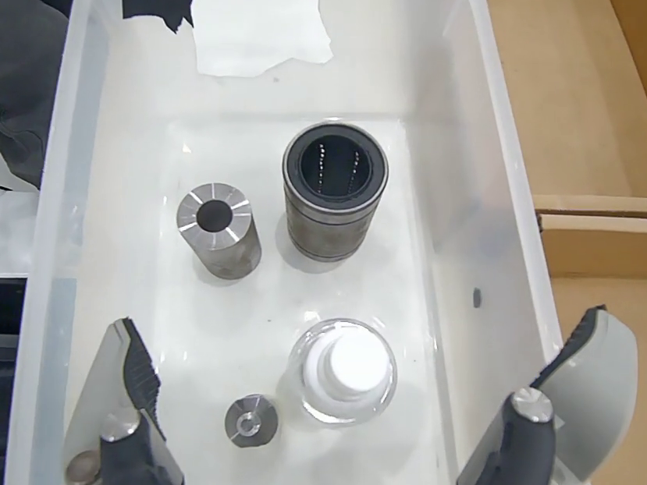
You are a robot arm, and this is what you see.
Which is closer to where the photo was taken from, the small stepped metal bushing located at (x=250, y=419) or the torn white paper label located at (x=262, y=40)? The small stepped metal bushing.
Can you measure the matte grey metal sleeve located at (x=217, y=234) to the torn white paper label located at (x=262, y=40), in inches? ~4.6 inches.
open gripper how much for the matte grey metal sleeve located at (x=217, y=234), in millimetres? ~36 millimetres.
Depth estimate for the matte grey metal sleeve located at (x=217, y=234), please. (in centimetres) ~18.9 centimetres.
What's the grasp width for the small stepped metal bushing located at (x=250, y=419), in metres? ~0.024 metres.
